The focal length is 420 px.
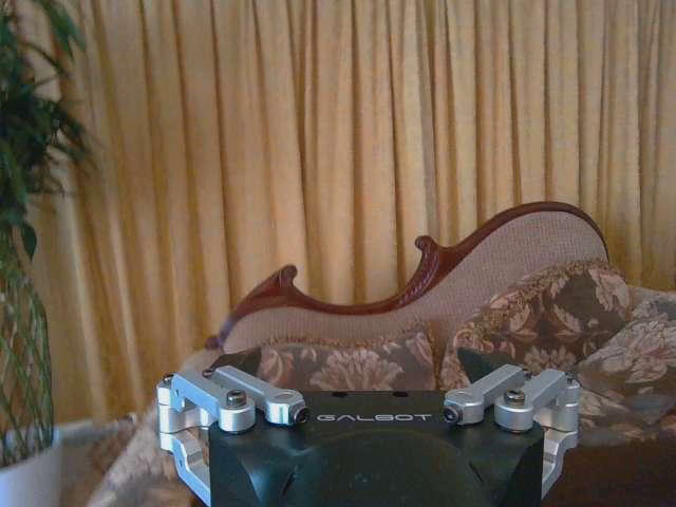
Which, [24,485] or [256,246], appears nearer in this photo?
[24,485]

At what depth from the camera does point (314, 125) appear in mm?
2094

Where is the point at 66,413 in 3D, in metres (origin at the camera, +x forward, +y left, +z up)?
(2.128, 1.410, -0.797)

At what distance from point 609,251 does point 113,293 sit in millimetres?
2691

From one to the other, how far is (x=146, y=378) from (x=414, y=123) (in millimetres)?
1884

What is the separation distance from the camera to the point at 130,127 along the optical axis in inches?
77.77

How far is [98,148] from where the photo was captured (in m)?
1.954

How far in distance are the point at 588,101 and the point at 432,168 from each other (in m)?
0.953

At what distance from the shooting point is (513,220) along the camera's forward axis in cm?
170.9

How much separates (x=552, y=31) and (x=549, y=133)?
0.527m

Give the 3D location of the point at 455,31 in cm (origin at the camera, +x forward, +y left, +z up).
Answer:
(211.2, -59.3, 116.4)

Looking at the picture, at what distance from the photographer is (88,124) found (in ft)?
6.346

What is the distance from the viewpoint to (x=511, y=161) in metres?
2.250

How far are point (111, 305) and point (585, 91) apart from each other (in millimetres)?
2721

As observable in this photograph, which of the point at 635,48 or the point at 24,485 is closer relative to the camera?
the point at 24,485

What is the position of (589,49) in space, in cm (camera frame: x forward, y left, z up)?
(221.2, -134.0, 112.5)

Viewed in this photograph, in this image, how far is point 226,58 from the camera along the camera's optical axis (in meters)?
2.000

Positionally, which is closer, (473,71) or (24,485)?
(24,485)

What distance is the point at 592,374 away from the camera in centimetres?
128.8

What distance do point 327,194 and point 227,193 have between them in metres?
0.505

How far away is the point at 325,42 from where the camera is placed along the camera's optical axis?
2.047m
